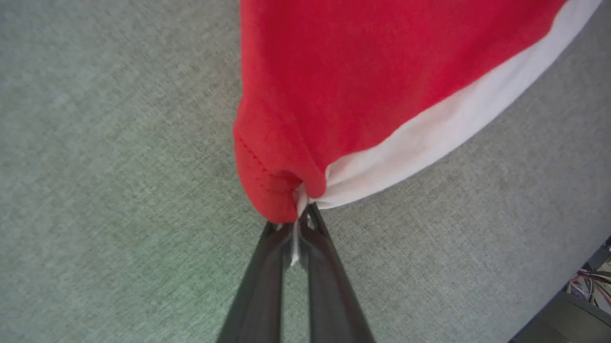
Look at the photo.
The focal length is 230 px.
which is nearer, point x=68, y=283 or point x=562, y=230
point x=68, y=283
Kindly provide the distance between point x=562, y=230 and point x=43, y=142.
27 centimeters
How far does point x=54, y=297 sit from point x=68, y=283?
1 centimeter
how far apart point x=278, y=33 and point x=233, y=193
6 centimeters
What's the distance from my viewpoint to point x=43, y=142?
9 centimeters
From the camera's point of view, is point x=233, y=193 more than 7 centimeters away? Return a boolean.
true
From the camera, how far is point x=54, y=297?
10 centimeters
Where along the depth axis is point x=278, y=33, counting from the camera?
9 centimeters
